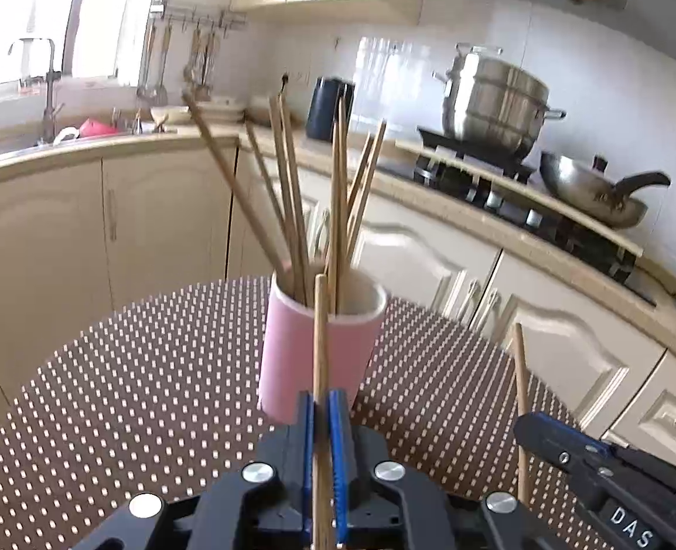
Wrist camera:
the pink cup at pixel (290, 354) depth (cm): 23.5
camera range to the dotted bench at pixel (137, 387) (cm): 25.7
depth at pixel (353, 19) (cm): 121.9
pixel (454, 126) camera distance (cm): 85.1
